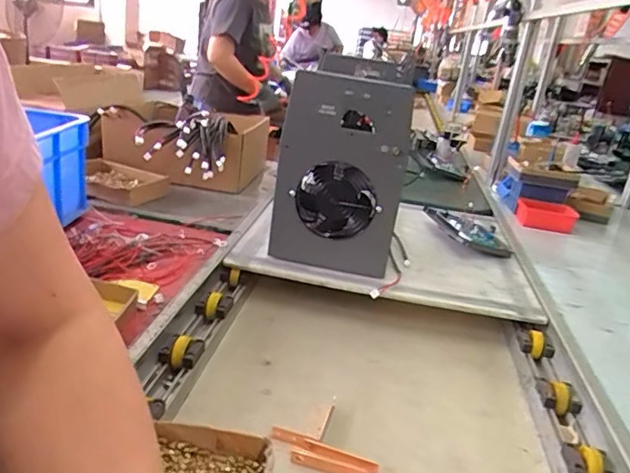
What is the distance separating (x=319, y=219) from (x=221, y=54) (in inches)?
51.75

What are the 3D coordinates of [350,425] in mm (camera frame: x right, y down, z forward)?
(53, 279, 791)

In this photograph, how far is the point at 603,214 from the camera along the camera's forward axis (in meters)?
1.590

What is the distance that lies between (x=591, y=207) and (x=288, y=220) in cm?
102.6

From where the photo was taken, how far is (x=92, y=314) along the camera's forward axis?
0.278 metres

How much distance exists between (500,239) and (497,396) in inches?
21.09

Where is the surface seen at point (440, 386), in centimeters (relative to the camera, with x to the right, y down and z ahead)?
(20.7, 24.7, 88.5)

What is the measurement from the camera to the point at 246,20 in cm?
205.8

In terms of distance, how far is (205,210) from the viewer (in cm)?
131.0

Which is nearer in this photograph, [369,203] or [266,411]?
[266,411]

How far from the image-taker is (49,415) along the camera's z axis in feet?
0.839

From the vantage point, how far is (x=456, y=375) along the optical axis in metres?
0.919

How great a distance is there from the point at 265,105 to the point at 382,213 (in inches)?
54.01

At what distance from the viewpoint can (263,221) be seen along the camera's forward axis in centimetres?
108.4

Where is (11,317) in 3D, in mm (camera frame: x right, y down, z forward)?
(-145, 39, 256)

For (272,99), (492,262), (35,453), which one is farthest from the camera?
(272,99)

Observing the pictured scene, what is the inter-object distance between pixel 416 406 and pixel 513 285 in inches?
16.57

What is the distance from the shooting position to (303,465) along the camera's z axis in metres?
0.675

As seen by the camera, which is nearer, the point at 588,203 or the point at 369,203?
the point at 369,203

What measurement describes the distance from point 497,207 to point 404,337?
0.747 m

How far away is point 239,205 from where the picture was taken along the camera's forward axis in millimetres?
1356

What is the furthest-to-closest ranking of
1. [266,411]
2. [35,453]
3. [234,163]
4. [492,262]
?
[234,163] → [492,262] → [266,411] → [35,453]

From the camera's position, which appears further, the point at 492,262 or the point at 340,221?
the point at 492,262
